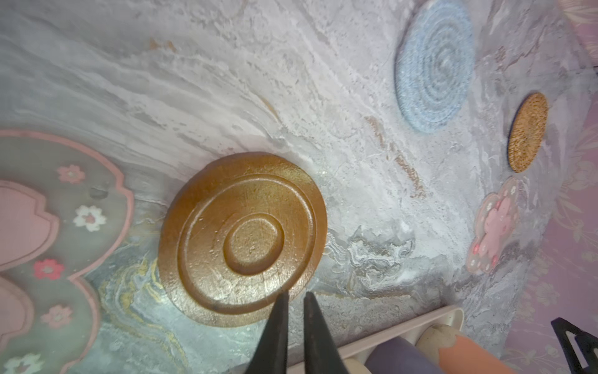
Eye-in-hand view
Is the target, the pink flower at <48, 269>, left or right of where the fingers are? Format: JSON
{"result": "left"}

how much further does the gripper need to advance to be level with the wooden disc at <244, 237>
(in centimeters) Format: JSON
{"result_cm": 4.6}

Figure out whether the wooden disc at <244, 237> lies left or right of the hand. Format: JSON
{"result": "left"}

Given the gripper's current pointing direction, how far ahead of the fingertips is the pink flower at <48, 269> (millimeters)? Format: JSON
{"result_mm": 11}

